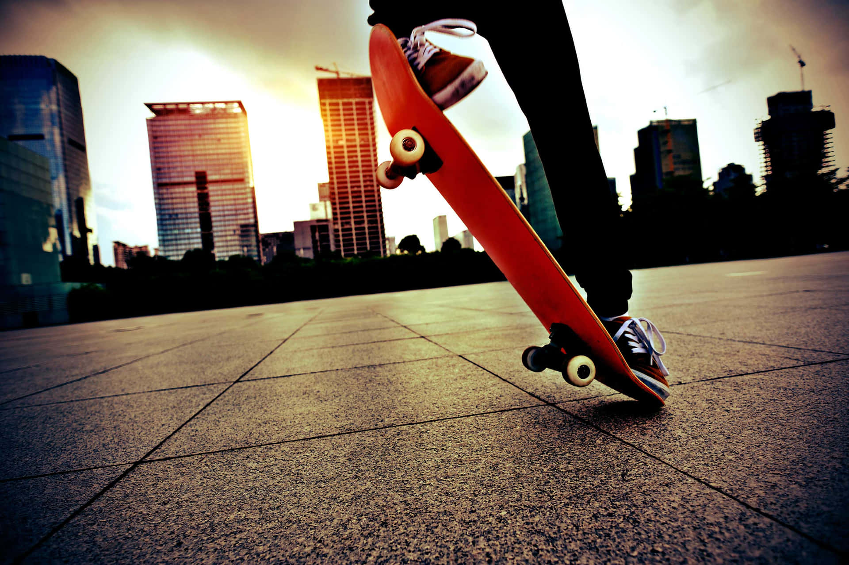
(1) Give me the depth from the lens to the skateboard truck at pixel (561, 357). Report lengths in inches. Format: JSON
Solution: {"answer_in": 29.4}
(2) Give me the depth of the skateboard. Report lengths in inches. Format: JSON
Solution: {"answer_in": 32.8}
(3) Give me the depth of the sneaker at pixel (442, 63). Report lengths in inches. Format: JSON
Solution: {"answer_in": 31.9}
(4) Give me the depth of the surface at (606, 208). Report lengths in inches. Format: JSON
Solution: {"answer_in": 31.9}
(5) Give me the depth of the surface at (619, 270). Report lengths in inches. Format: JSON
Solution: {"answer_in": 32.1}
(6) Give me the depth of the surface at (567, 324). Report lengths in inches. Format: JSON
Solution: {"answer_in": 30.5}
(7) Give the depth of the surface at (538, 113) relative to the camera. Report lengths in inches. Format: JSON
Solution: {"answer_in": 31.4}
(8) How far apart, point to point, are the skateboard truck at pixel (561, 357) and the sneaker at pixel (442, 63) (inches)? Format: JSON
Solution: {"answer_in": 21.3}
